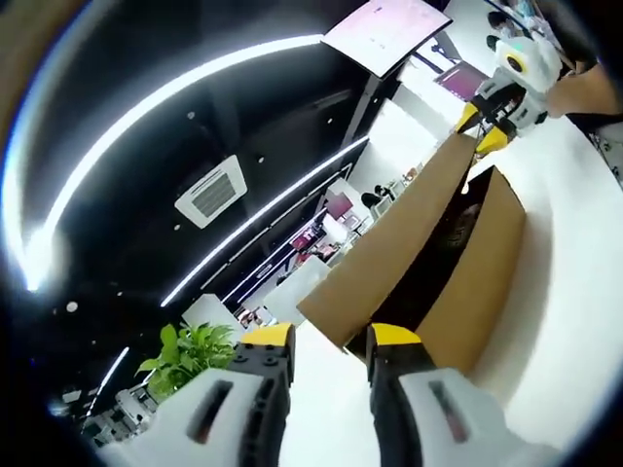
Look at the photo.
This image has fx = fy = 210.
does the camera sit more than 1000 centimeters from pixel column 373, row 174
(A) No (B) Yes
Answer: (A)
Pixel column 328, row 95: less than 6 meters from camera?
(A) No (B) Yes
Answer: (B)
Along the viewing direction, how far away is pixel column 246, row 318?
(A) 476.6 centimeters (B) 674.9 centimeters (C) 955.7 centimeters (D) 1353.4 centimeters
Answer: (A)
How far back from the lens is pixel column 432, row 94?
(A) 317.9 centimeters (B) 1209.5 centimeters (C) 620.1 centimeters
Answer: (A)
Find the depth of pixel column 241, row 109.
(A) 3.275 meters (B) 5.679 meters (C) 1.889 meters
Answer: (C)
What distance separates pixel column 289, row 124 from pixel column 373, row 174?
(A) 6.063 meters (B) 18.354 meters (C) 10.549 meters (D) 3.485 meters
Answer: (D)
